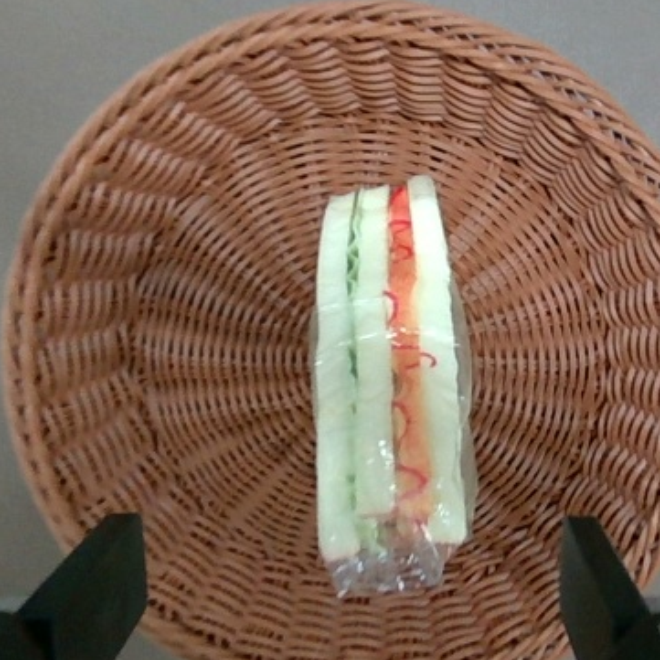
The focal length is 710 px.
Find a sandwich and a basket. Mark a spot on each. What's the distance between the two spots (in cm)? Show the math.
Sandwich: at (388, 383), depth ≈ 22.7 cm
Basket: at (170, 216), depth ≈ 32.0 cm
Gap across the image ≈ 12.0 cm
Depth gap = 32.0 - 22.7 = 9.3 cm
Distance = √(gap across the image² + depth gap²) = √(12.0² + 9.3²) = 15.2 cm
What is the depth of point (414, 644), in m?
0.314
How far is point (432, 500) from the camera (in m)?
0.222
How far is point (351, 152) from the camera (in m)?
0.313
